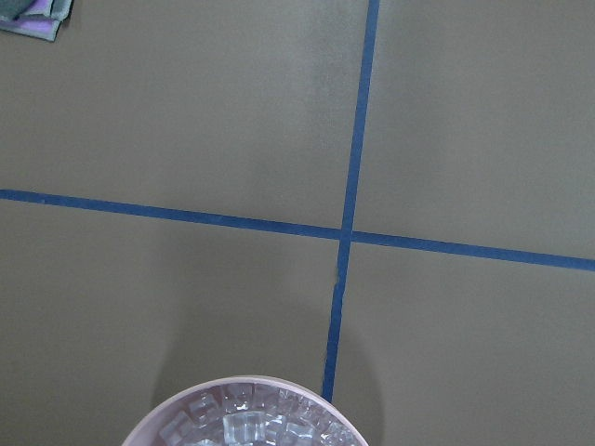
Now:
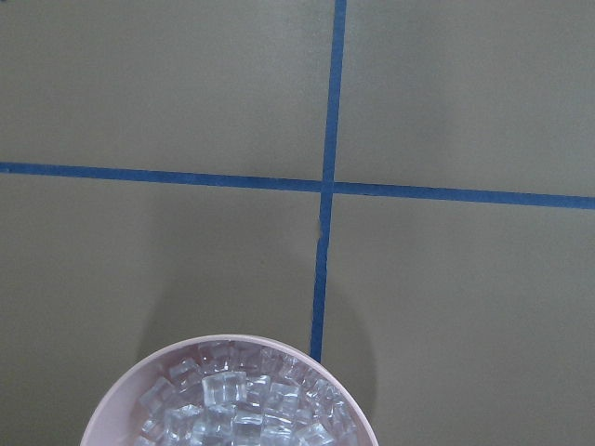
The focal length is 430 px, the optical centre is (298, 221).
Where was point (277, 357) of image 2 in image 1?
[293, 398]
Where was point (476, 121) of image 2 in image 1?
[487, 182]
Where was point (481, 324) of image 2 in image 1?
[485, 374]
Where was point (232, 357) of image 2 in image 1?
[251, 396]
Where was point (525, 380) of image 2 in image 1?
[525, 430]
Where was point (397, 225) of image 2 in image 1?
[410, 275]
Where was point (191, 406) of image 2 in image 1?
[206, 440]
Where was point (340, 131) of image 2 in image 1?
[360, 184]
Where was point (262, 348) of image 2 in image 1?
[279, 390]
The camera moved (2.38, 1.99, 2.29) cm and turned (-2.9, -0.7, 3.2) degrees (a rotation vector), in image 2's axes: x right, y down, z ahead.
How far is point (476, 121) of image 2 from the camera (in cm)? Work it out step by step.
In image 1: (487, 182)
Lens distortion: small
Corrected for the turn = (487, 182) rotated by (2.9, 0.7, -3.2) degrees = (491, 149)
Shift in y = 149 - 121 = 28 px
Pixels from centre = 149 - 221 = -72 px
Depth = (focal length * move down - pixels from centre * move ahead) / shift = (430 * 1.99 - (-72) * 2.29) / 28 = (855.7 - (-164.88)) / 28 = 1020.58 / 28 = 36.4 cm
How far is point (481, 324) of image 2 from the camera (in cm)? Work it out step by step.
In image 1: (485, 374)
Lens distortion: small
Corrected for the turn = (485, 374) rotated by (2.9, 0.7, -3.2) degrees = (496, 340)
Shift in y = 340 - 324 = 16 px
Pixels from centre = 340 - 221 = 119 px
Depth = (focal length * move down - pixels from centre * move ahead) / shift = (430 * 1.99 - 119 * 2.29) / 16 = (855.7 - 272.51) / 16 = 583.19 / 16 = 36.4 cm
